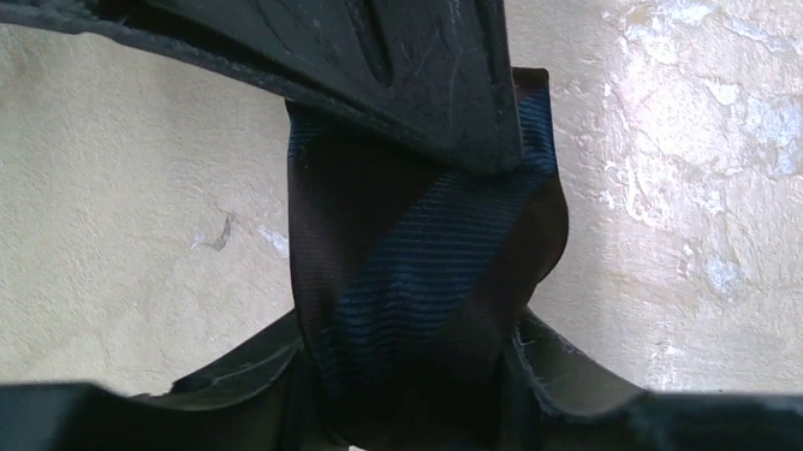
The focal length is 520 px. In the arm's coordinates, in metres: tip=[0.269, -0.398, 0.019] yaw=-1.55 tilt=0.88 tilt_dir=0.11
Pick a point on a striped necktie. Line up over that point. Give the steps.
Striped necktie: pixel (427, 241)
Going straight down, the gripper lands at: (424, 280)
Gap right in the picture ~ 0.008 m
Gap up in the picture ~ 0.014 m
Picture right, in the arm's axes = (cos(yaw), sin(yaw)) = (cos(-1.55), sin(-1.55)) = (0.021, -1.000)
Picture up, in the arm's axes = (-sin(yaw), cos(yaw)) = (1.000, 0.021)
Move = gap right * picture right + gap up * picture up = 0.008 * (0.021, -1.000) + 0.014 * (1.000, 0.021) = (0.014, -0.008) m
New position = tip + move = (0.269, -0.398) + (0.014, -0.008) = (0.283, -0.406) m
Distance to move = sqrt(0.014**2 + (-0.008)**2) = 0.016 m
Lined up already (within 0.02 m)? 0.016 < 0.02, so yes
